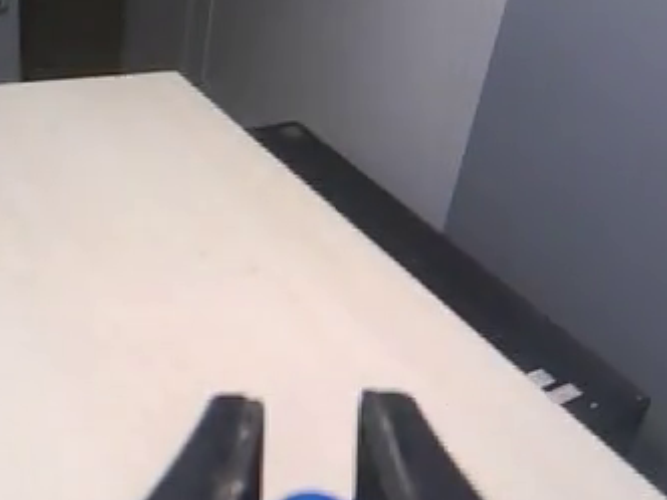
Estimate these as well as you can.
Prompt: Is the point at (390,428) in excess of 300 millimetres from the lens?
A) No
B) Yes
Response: A) No

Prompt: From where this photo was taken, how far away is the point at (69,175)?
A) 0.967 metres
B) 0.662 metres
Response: B) 0.662 metres

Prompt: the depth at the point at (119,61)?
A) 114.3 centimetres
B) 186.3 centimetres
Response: B) 186.3 centimetres

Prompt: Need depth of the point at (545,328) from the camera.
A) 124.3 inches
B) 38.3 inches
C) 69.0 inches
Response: B) 38.3 inches

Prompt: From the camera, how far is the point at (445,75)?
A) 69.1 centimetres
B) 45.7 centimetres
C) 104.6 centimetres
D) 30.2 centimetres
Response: C) 104.6 centimetres

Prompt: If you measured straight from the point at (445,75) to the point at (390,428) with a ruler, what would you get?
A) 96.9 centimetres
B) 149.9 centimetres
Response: A) 96.9 centimetres

